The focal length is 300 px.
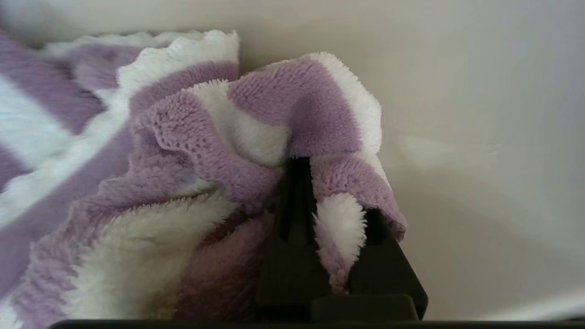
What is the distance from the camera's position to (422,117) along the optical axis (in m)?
0.177

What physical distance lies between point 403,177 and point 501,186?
0.208ft

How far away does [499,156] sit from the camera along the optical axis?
184mm

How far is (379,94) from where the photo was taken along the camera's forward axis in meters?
0.170

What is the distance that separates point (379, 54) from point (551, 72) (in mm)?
96

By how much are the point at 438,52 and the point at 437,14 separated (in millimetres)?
19

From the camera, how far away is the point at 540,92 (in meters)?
0.167

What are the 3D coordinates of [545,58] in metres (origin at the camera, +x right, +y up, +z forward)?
(0.137, 0.060, 0.159)

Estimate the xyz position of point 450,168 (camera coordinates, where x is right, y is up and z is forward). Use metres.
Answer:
(0.100, 0.000, 0.186)

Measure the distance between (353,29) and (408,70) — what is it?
0.039 meters

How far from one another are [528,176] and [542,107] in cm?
4.2

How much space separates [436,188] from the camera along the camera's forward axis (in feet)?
0.617

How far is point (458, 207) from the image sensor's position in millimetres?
189

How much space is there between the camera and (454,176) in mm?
187

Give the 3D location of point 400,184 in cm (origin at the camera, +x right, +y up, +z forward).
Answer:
(6.8, -1.0, 18.6)

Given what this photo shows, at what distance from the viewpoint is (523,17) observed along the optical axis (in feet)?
0.494

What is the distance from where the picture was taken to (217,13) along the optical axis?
0.150 meters
